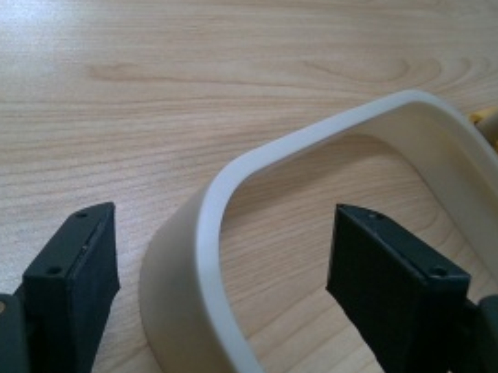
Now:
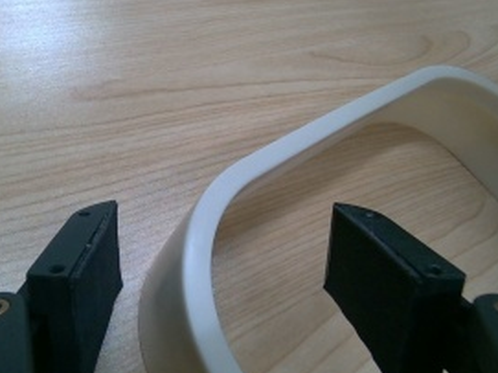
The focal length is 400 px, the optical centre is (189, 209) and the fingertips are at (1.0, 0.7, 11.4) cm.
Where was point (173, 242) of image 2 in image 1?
[179, 222]
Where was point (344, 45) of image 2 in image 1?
[334, 58]
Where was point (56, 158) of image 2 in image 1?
[72, 131]
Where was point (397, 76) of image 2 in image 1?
[378, 94]
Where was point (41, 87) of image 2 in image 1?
[60, 61]
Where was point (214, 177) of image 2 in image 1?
[217, 166]
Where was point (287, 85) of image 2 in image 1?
[281, 89]
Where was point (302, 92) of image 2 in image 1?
[294, 98]
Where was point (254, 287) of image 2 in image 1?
[240, 267]
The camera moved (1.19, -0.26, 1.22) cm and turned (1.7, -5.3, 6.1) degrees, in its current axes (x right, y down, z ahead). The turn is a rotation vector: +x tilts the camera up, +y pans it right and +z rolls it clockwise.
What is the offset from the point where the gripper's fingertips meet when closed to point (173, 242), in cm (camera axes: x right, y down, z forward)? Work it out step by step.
Match in image 1: (179, 222)
Lens distortion: small
Corrected for the turn = (179, 222) rotated by (-1.7, 5.3, -6.1) degrees = (218, 233)
Shift in x = 218 - 173 = 45 px
Pixels from centre = 218 - 189 = 29 px
Depth = (focal length · move right - pixels from centre · move ahead) / shift = (400 · 1.19 - 29 · 1.22) / 45 = (476 - 35.38) / 45 = 440.62 / 45 = 9.8 cm
Right of the camera = (x - centre x) · depth / focal length = (173 - 189) · 9.8 / 400 = -0.4 cm
Down from the camera = (y - centre y) · depth / focal length = (242 - 209) · 9.8 / 400 = 0.8 cm
Offset = (right, down, depth) - fingertips = (-0.4, 0.8, 9.8) - (1.0, 0.7, 11.4) = (-1.4, 0.1, -1.6) cm
Is that point where the fingertips would close? yes
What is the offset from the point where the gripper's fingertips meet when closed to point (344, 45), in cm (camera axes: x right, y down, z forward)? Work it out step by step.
Match in image 1: (334, 58)
Lens distortion: small
Corrected for the turn = (334, 58) rotated by (-1.7, 5.3, -6.1) degrees = (358, 49)
Shift in x = 358 - 344 = 14 px
Pixels from centre = 358 - 189 = 169 px
Depth = (focal length · move right - pixels from centre · move ahead) / shift = (400 · 1.19 - 169 · 1.22) / 14 = (476 - 206.18) / 14 = 269.82 / 14 = 19.3 cm
Right of the camera = (x - centre x) · depth / focal length = (344 - 189) · 19.3 / 400 = 7.5 cm
Down from the camera = (y - centre y) · depth / focal length = (45 - 209) · 19.3 / 400 = -7.9 cm
Offset = (right, down, depth) - fingertips = (7.5, -7.9, 19.3) - (1.0, 0.7, 11.4) = (6.5, -8.6, 7.9) cm
Is that point where the fingertips would close? no
